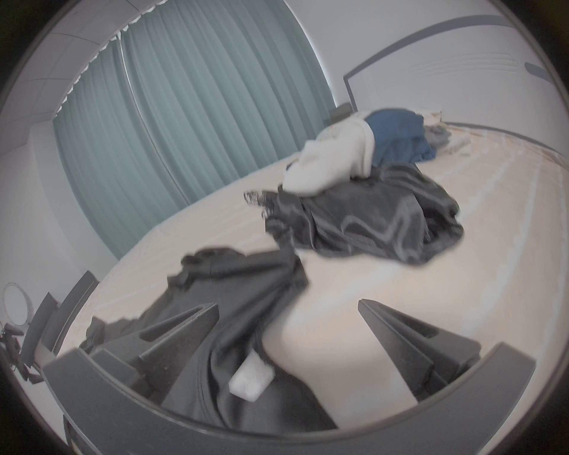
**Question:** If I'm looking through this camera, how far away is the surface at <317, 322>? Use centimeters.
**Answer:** Approximately 10.2 cm.

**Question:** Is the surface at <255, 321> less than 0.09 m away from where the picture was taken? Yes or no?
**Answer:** No.

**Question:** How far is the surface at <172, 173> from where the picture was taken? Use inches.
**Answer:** Approximately 48.6 in.

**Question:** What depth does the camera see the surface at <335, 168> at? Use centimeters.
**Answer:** Approximately 18.4 cm.

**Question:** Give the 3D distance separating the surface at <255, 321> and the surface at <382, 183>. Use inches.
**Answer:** Approximately 7.0 in.

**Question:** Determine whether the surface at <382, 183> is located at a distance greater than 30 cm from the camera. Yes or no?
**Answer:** No.

